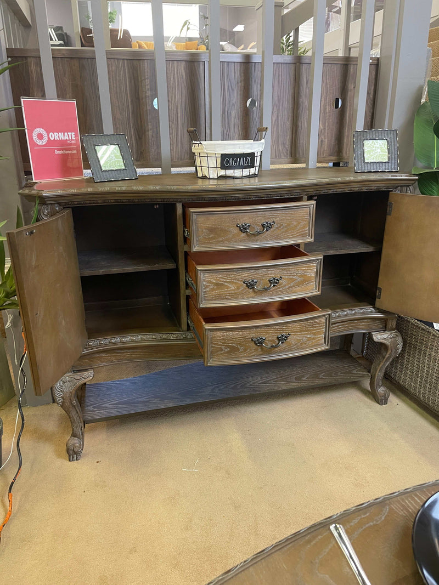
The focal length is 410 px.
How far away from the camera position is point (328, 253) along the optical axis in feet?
5.06

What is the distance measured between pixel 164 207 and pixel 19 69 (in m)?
0.71

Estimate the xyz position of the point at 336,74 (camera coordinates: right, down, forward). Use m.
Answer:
(0.51, -0.94, 1.79)

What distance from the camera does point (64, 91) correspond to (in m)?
1.56

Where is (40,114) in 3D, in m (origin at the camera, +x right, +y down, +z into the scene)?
(-0.56, -0.56, 1.29)

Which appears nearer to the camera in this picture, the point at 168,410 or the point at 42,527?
the point at 42,527

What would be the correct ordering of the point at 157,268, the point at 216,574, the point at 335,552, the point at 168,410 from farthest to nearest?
the point at 168,410, the point at 157,268, the point at 216,574, the point at 335,552

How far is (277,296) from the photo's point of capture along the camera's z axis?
1.35 meters

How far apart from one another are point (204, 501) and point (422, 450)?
2.61 feet

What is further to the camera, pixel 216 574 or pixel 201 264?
pixel 201 264

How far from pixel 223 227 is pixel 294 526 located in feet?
2.92

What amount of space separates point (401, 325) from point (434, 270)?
43 cm

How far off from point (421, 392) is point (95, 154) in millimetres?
1540

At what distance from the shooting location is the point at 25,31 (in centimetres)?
337

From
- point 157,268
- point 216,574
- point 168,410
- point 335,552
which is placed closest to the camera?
point 335,552

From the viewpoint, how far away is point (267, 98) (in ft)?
5.35

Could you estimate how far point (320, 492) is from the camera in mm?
1294

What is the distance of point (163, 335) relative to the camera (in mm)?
1461

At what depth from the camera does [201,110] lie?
1.70 metres

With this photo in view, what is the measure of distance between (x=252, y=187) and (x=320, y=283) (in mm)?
388

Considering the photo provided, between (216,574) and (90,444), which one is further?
(90,444)

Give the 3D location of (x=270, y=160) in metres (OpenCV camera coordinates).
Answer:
(0.22, -0.58, 1.82)

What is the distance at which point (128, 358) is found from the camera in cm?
146
